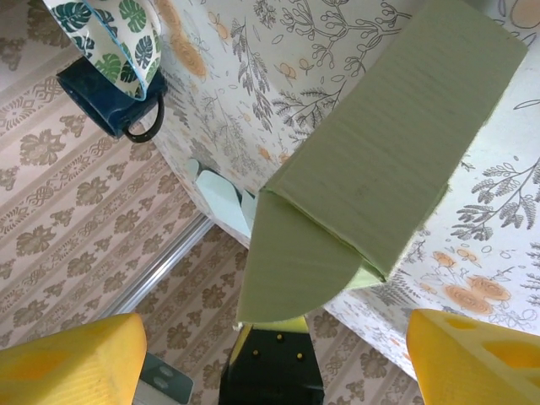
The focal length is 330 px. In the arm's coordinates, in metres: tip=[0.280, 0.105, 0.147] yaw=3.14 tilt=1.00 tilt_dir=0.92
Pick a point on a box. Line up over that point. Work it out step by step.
Box: pixel (397, 143)
Going straight down, the gripper lands at: (501, 59)
Offset right in the image ≈ -0.007 m
Offset up in the image ≈ 0.013 m (as if seen from straight overhead; perspective puts the point's pixel below the landing spot)
Image right, in the arm's axes = (cos(yaw), sin(yaw)) = (cos(3.14), sin(3.14)) = (-1.000, 0.002)
Image up, in the arm's axes = (-sin(yaw), cos(yaw)) = (-0.002, -1.000)
Move = offset right × image right + offset up × image up = -0.007 × (-1.000, 0.002) + 0.013 × (-0.002, -1.000) = (0.007, -0.013) m
New position = tip + move = (0.280, 0.105) + (0.007, -0.013) = (0.287, 0.092) m
Distance to move = √(0.007² + (-0.013)²) = 0.015 m
Already lined up (within 0.02 m)? 0.015 < 0.02, so yes
